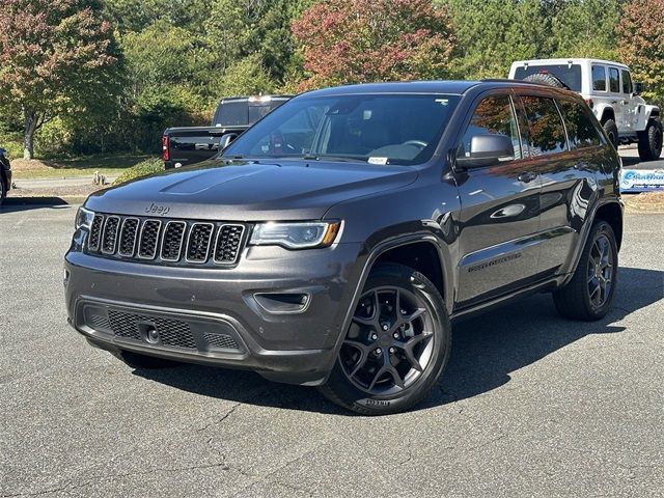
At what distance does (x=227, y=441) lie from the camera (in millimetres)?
4301

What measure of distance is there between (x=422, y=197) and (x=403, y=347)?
2.70 feet

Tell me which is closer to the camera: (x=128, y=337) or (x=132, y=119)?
(x=128, y=337)

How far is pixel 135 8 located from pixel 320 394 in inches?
2899

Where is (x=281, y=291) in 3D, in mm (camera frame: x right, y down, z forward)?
(-237, 198, 4176)

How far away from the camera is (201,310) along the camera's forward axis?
13.9ft

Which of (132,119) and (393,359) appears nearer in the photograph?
(393,359)

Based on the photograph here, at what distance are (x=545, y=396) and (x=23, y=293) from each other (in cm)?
498

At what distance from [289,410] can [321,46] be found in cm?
2811

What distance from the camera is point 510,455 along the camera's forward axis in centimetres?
414

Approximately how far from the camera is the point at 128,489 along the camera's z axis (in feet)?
12.3

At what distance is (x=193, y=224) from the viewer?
4.35 metres

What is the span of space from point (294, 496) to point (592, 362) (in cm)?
276

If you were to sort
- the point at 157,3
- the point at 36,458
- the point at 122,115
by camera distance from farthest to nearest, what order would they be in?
1. the point at 157,3
2. the point at 122,115
3. the point at 36,458

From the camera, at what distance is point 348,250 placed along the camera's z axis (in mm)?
4312

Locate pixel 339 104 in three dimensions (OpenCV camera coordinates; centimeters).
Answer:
(5, -97, 596)

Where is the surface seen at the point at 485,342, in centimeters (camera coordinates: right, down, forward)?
(107, 66, 623)

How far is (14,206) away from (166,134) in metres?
3.49

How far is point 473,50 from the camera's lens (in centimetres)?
5209

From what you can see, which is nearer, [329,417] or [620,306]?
[329,417]

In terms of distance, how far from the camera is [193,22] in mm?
68875

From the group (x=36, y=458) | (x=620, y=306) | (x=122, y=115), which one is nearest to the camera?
(x=36, y=458)

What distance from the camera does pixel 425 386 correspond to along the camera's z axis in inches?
186
